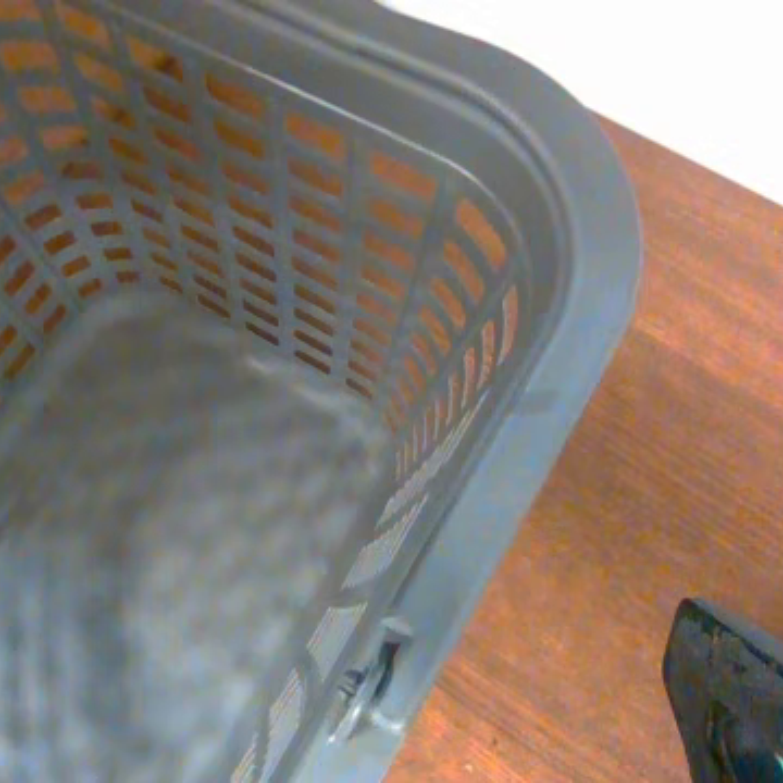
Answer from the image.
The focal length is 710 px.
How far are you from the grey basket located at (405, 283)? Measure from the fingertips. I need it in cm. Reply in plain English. Something like 23cm.
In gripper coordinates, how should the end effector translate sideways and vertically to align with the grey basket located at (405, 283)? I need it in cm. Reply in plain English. Move the gripper 4cm to the right and 2cm down.
